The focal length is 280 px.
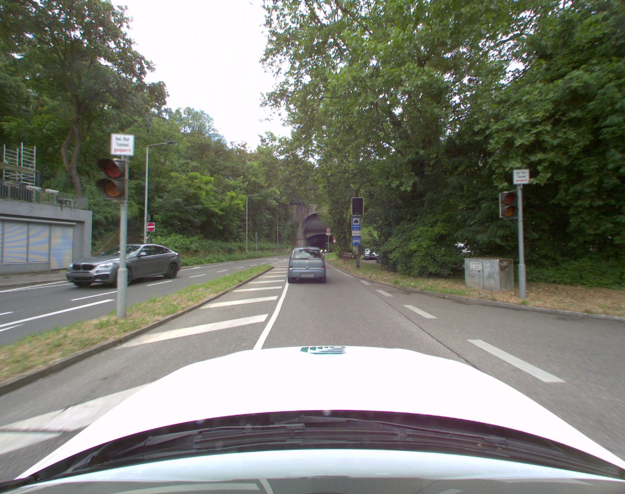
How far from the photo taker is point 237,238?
1504 inches

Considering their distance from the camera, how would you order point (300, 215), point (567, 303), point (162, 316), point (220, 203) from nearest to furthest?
1. point (162, 316)
2. point (567, 303)
3. point (220, 203)
4. point (300, 215)

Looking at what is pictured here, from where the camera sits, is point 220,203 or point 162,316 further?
point 220,203

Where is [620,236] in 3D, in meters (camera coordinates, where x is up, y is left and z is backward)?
(0.27, -8.13, -7.14)

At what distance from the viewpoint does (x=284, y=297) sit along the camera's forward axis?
846 cm

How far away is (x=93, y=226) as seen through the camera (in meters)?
21.1

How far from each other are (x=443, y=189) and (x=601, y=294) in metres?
6.37

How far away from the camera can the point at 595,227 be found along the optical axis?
7789 millimetres

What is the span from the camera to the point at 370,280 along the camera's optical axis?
13.4m

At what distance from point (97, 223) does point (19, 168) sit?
565cm

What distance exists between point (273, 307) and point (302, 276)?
4033 mm

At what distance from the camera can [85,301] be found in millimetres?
8248

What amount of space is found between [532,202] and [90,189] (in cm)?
2644

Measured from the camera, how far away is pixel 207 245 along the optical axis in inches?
1077

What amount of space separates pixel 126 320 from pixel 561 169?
11185 millimetres

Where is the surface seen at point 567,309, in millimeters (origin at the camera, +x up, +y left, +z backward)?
(-1459, -6066, -6512)

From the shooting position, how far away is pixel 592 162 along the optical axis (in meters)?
6.91

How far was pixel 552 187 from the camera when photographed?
865cm

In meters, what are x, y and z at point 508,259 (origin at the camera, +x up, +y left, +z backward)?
(-0.38, -6.21, -8.67)

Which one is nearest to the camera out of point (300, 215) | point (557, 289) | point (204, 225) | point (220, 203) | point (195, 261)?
point (557, 289)

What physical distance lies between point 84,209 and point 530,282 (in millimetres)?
26222

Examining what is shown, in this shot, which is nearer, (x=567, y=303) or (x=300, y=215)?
(x=567, y=303)

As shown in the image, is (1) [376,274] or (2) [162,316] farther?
(1) [376,274]
